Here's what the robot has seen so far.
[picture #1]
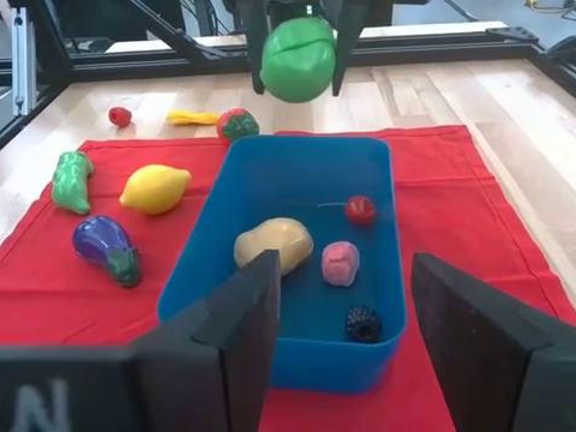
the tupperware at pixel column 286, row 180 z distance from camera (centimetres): 34
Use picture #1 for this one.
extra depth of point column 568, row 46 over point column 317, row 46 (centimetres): 27
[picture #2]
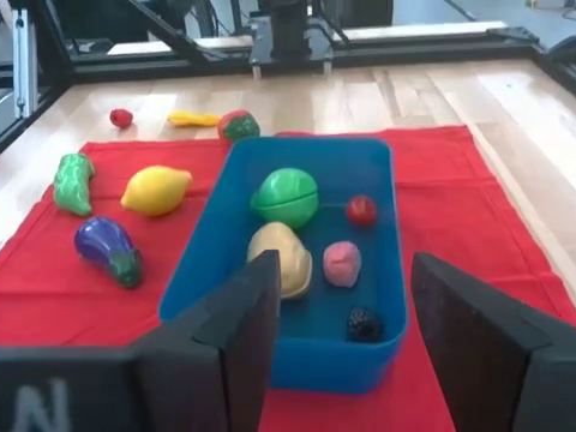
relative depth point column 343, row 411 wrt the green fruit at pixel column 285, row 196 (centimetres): -8
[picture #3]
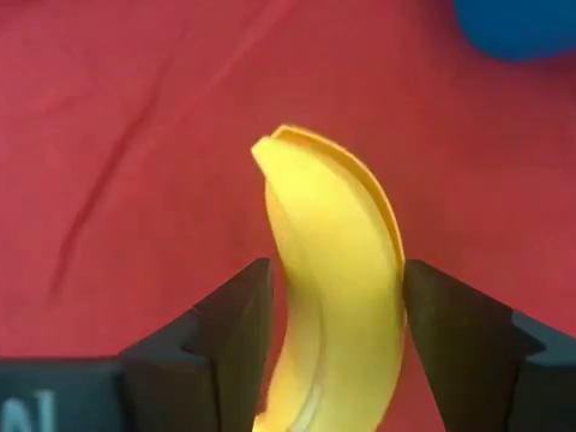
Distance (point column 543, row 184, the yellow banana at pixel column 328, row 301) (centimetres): 8
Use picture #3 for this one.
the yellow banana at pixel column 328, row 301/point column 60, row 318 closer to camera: yellow banana at pixel column 328, row 301
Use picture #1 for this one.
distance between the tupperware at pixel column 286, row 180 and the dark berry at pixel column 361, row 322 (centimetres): 15
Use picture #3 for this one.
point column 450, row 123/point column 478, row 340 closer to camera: point column 478, row 340
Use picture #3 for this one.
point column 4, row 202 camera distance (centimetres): 13
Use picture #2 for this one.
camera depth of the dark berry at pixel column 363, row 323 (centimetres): 24
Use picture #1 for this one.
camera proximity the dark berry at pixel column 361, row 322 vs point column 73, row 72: dark berry at pixel column 361, row 322
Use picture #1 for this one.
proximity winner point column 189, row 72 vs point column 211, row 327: point column 211, row 327
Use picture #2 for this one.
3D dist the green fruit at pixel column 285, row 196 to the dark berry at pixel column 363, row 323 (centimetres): 11
